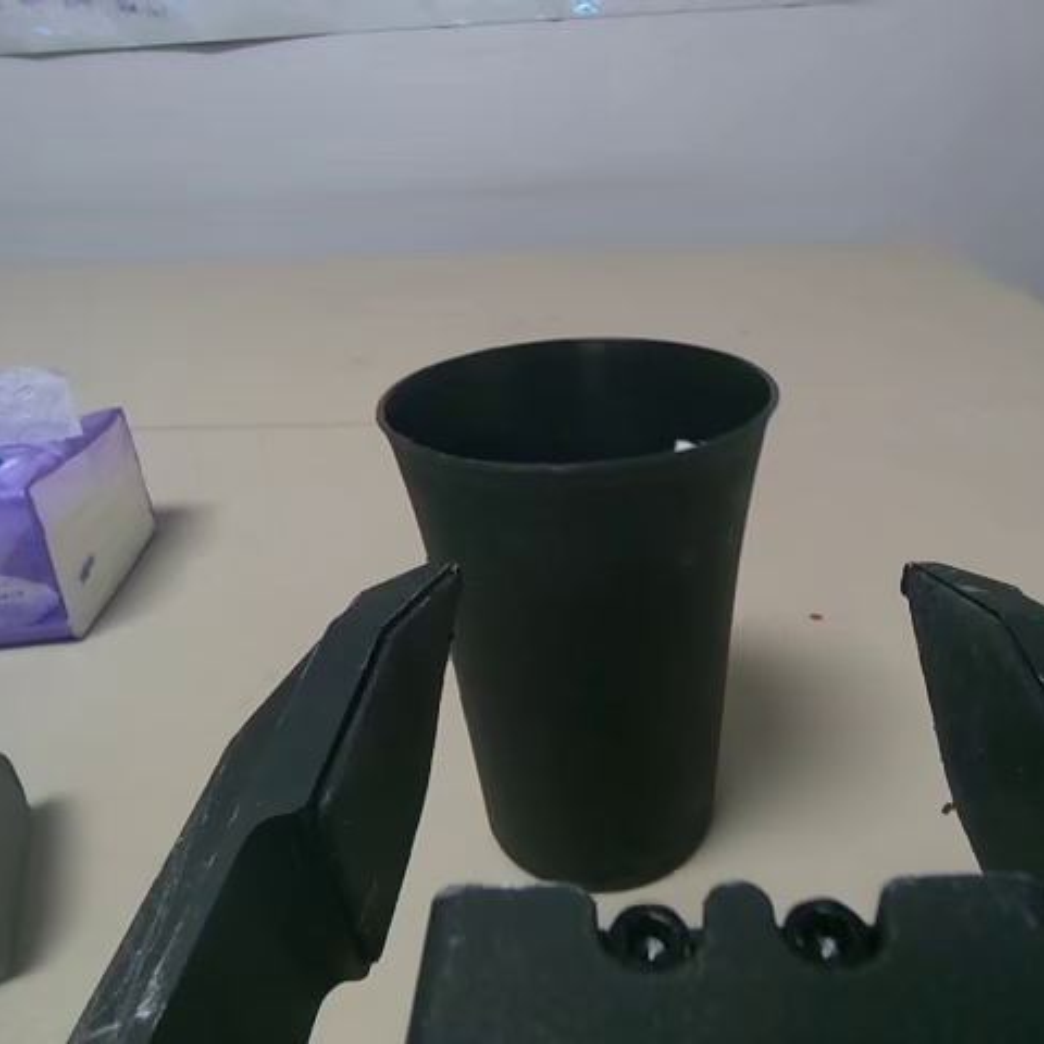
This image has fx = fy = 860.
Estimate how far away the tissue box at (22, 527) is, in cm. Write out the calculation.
Actual size ≈ 7.1 cm
Opposite edges: (11, 446), (39, 640)
Size in the image = sqrt((39 - 11)^2 + (640 - 446)^2) = 196 px
Distance from the camera = focal length * actual size / size in the image = 860 * 7.1 / 196 = 31.2 cm
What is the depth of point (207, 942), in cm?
6.7
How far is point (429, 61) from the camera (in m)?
1.220
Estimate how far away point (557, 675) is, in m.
0.175
